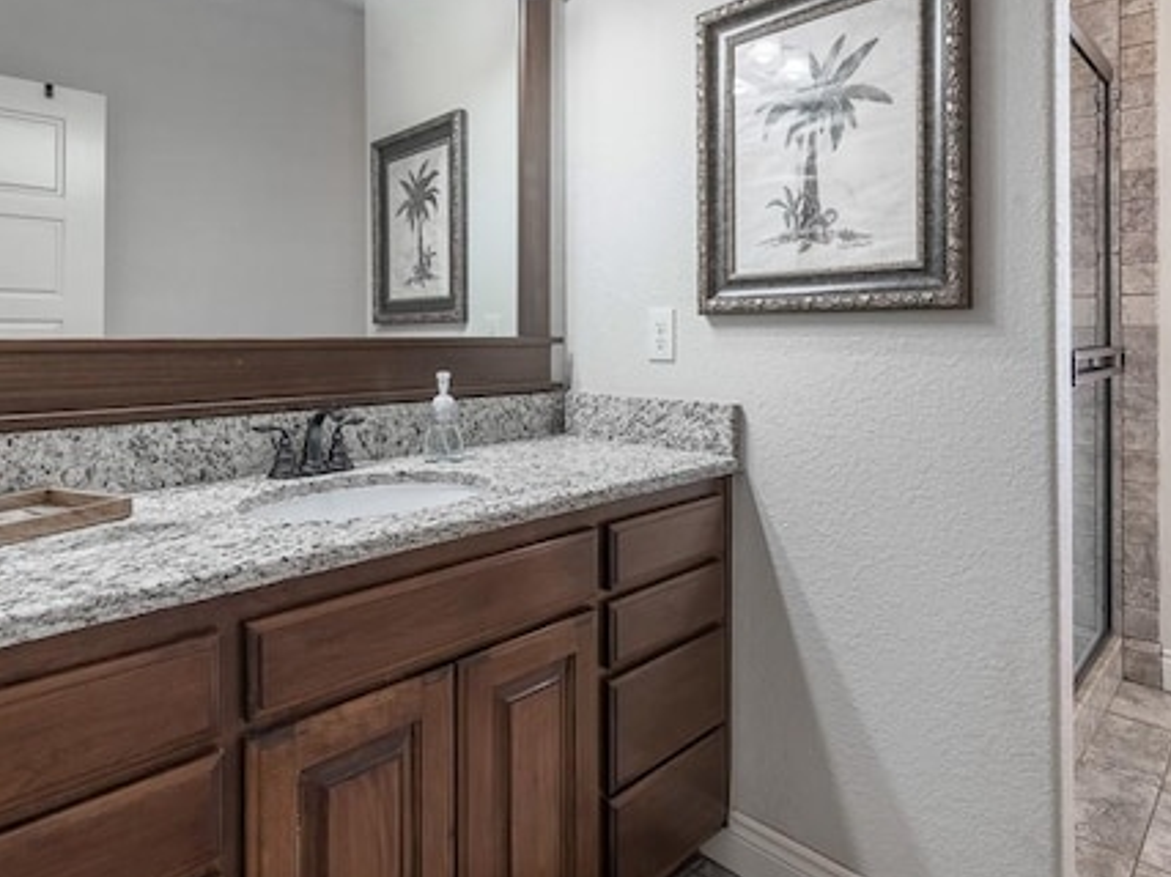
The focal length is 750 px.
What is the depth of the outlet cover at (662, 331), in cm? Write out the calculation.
Edge pixels: (662, 306), (662, 363)
Physical size ≈ 13.7 cm
Apparent size = 363 - 306 = 57 px
Distance = focal length × physical size / apparent size = 750 × 13.7 / 57 = 180.3 cm
